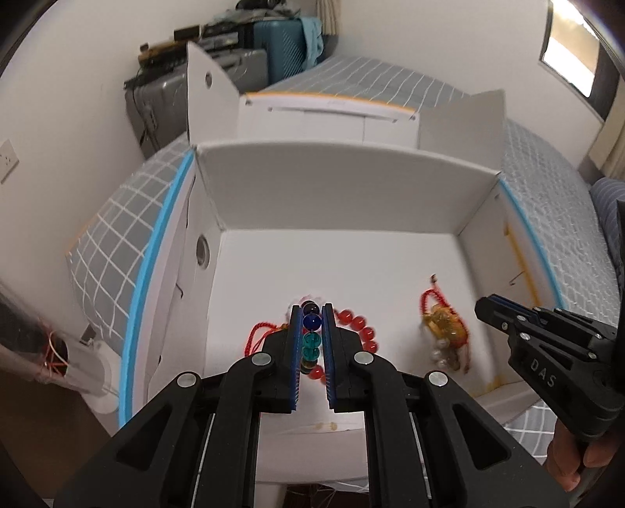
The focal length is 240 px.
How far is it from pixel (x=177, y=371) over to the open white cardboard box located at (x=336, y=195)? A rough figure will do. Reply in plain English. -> Around 9 inches, point to point.
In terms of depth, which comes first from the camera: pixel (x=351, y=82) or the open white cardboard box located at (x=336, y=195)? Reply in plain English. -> Pretty sure it's the open white cardboard box located at (x=336, y=195).
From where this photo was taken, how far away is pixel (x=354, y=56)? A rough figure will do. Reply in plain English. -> Close to 33 inches.
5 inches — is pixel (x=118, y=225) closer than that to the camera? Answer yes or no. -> No.
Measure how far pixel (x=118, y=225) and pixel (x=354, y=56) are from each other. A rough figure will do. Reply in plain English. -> About 46 inches apart.
